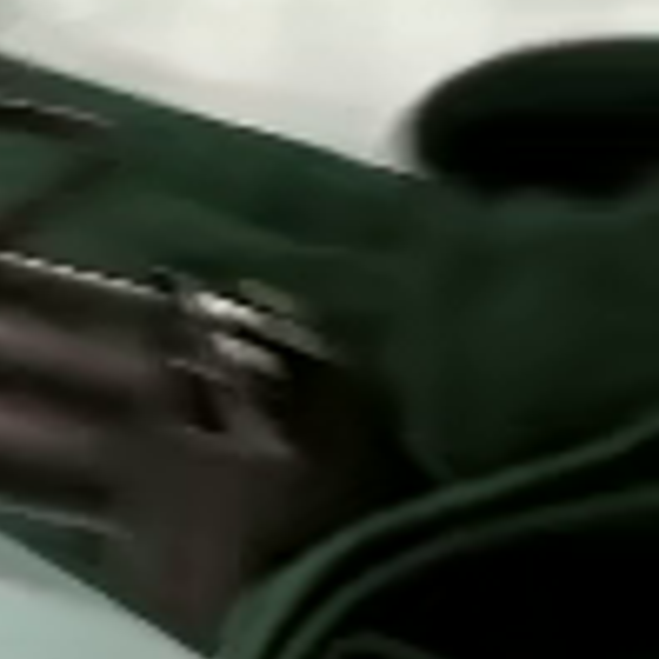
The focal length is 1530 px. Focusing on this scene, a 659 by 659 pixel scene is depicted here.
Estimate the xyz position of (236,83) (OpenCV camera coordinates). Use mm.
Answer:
(-32, -83, 521)

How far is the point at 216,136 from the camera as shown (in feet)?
1.621

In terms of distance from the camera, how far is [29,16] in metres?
0.573

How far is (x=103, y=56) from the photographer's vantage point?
55.2 centimetres

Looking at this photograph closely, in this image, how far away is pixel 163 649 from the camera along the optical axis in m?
0.493

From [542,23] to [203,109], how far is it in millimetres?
123

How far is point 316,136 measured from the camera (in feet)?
1.641

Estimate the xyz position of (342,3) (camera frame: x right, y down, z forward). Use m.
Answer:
(0.004, -0.106, 0.505)

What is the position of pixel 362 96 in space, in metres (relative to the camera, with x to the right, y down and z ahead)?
(0.011, -0.075, 0.496)

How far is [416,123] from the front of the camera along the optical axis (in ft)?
1.558

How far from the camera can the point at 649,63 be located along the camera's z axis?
43.9 centimetres

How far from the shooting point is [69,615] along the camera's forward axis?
0.514 metres

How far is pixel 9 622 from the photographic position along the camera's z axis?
1.728ft

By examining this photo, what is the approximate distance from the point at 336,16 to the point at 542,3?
0.073m
